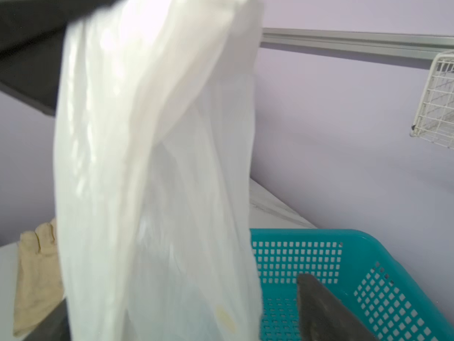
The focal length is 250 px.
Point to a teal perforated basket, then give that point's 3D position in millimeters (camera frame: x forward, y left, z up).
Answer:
(362, 277), at (463, -219, -163)

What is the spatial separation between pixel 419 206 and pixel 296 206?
0.27 meters

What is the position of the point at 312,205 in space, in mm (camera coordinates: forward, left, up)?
(654, -205, -77)

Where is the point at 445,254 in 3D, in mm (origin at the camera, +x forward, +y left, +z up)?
(462, -343, -122)

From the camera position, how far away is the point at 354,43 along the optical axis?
0.45 m

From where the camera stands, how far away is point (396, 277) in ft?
1.33

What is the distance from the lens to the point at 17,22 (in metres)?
0.06

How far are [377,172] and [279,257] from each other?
9.46 inches

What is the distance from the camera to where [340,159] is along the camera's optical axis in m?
0.56

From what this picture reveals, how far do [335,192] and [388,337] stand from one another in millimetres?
255

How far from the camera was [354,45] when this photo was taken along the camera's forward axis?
1.471 ft

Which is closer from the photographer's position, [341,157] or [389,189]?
[389,189]

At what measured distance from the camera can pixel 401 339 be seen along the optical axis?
0.39 metres

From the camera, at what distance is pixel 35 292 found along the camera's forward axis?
0.42 metres

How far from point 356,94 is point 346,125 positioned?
61 millimetres

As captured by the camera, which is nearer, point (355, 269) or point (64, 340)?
point (64, 340)

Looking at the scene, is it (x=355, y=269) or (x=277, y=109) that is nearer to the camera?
(x=355, y=269)

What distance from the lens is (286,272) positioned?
1.557 feet
